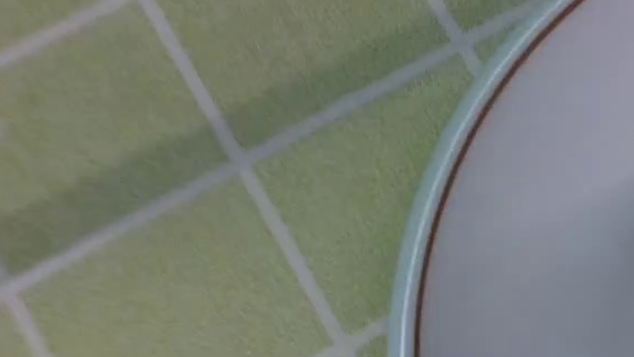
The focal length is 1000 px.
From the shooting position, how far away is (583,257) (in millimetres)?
154

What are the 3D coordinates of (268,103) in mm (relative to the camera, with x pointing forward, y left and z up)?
(175, 8, 13)

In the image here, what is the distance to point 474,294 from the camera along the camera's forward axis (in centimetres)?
15.1

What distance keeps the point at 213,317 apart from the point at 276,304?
11mm

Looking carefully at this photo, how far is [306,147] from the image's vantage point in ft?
0.569

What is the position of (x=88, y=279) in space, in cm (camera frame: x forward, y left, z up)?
(17.1, 3.7, -1.7)

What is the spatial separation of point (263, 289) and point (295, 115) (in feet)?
0.100

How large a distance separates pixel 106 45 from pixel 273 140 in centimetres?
3.3

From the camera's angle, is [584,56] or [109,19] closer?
[584,56]

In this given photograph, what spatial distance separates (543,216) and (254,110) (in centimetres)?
5.3

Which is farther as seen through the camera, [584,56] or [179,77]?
[179,77]

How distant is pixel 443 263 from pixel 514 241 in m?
0.012

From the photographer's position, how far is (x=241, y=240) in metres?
0.171

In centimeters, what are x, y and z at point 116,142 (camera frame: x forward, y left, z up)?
(17.6, 3.3, 0.6)

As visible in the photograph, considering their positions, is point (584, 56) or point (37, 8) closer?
point (584, 56)

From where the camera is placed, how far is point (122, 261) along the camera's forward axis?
171mm

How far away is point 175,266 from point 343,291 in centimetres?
2.8

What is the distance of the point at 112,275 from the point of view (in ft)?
0.561

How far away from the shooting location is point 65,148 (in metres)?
0.176

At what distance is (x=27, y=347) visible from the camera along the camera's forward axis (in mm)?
170

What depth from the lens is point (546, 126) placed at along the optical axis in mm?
155
